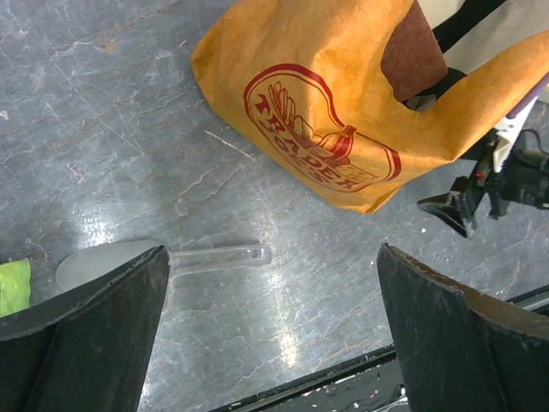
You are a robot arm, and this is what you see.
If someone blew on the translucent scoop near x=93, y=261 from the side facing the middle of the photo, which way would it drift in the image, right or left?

left

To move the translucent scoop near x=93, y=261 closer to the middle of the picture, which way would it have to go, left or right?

right

